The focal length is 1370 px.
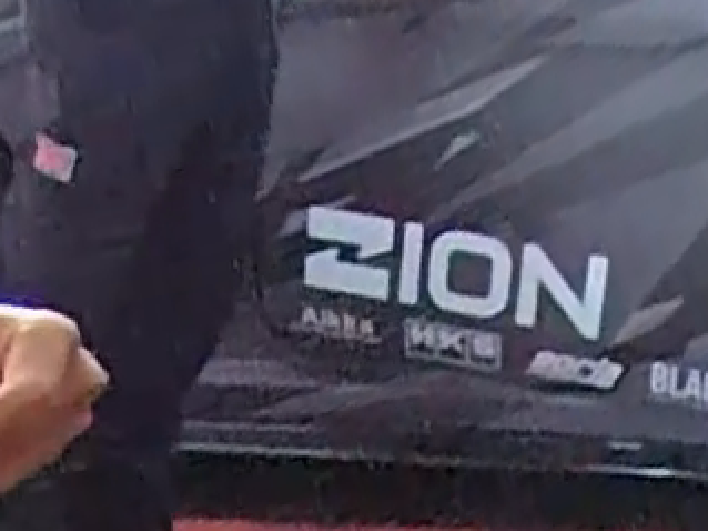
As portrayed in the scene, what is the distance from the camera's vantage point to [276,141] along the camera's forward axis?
6.778 ft

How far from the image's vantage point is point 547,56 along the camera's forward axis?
2.061 m

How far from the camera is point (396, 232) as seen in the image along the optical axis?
7.030ft

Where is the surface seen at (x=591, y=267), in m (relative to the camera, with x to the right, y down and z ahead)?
(0.353, 0.003, 2.014)

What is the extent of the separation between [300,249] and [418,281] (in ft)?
0.628

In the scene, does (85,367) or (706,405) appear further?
(706,405)

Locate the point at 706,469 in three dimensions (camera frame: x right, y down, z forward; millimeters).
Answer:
(616, 357, 2341)

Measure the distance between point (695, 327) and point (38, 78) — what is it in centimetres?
102.7

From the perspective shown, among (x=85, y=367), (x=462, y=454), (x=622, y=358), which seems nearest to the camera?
(x=85, y=367)

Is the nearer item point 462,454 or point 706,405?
point 706,405

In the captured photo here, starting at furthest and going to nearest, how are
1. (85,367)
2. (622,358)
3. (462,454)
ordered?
1. (462,454)
2. (622,358)
3. (85,367)

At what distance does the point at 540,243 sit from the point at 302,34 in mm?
467

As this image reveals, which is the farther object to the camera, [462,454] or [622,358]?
[462,454]

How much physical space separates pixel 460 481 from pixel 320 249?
0.494 meters

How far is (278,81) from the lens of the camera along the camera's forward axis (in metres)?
2.038

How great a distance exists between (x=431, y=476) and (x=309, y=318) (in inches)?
14.37

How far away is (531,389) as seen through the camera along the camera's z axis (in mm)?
2140

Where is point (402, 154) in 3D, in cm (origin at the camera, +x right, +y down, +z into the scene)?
(7.6, -17.1, 212.4)

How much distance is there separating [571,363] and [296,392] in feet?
1.518

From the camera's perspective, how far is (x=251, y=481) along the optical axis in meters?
2.297

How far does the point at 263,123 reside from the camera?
2.104m

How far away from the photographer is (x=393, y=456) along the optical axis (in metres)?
2.292

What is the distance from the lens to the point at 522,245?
2006 millimetres
